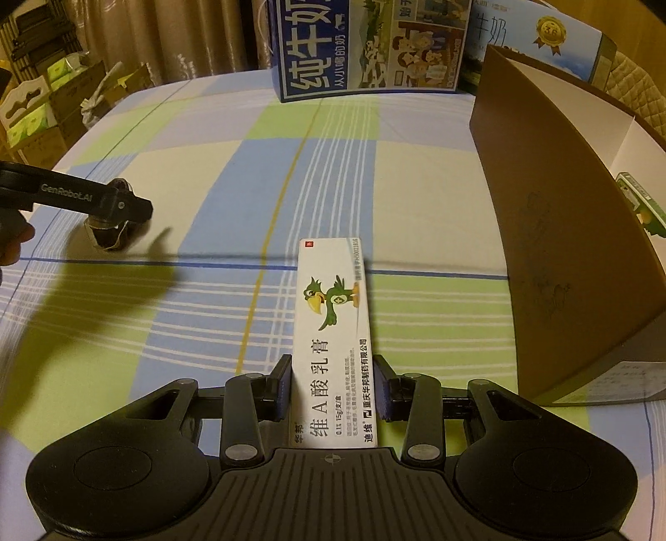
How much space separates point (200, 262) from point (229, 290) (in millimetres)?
37

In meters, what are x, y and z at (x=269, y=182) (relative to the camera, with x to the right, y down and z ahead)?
(-0.055, -0.094, 0.263)

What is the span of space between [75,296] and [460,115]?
0.487 meters

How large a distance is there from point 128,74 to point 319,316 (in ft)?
3.909

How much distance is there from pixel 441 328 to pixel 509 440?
13.1 cm

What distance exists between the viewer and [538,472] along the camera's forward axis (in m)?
0.044

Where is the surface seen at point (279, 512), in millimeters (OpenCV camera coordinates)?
(-9, 37, 42)

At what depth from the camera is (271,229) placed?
0.755 feet

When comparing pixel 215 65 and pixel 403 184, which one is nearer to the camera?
pixel 403 184

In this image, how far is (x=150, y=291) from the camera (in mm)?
201

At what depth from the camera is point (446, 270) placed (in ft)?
0.683

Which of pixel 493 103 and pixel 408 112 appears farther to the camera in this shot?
pixel 408 112

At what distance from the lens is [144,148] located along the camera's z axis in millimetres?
320

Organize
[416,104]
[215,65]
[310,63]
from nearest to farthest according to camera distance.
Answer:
1. [310,63]
2. [416,104]
3. [215,65]

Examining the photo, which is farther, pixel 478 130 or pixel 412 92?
pixel 412 92

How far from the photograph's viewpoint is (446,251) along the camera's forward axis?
0.714 feet

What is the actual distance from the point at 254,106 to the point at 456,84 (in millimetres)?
313

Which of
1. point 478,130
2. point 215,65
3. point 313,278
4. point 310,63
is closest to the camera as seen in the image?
point 313,278

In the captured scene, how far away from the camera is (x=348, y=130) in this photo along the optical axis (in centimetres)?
31.6

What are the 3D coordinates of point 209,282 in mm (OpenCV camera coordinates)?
(-85, -4, 204)

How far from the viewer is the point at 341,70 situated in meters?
0.343

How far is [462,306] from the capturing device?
192mm

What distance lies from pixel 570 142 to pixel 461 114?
0.297 meters
